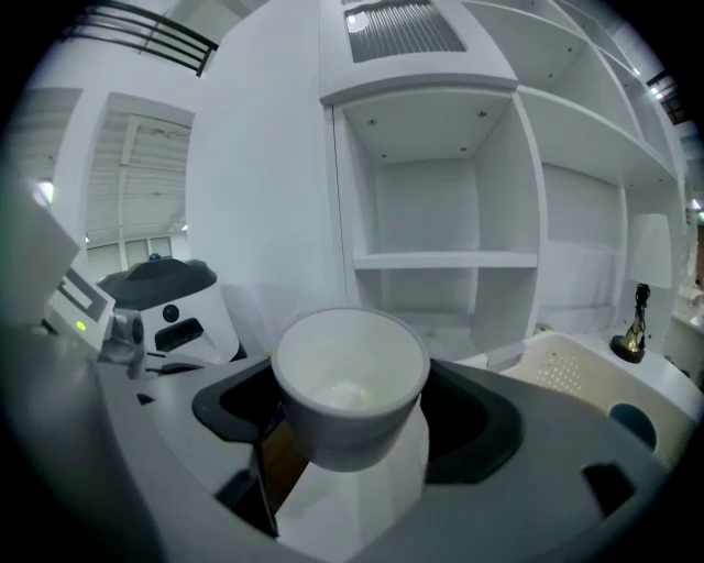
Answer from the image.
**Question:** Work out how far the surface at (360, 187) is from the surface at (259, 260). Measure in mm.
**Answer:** Approximately 566 mm.

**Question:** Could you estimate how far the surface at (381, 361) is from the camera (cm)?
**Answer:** Looks like 9.2 cm.

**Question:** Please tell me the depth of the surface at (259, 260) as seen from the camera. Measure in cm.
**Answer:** The surface at (259, 260) sits about 64.8 cm away.

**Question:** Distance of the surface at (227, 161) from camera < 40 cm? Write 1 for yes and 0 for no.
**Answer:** 0

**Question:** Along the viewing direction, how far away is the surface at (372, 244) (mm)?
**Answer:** I'd say 341 mm.

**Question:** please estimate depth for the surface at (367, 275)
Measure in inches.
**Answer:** The surface at (367, 275) sits about 12.2 in away.

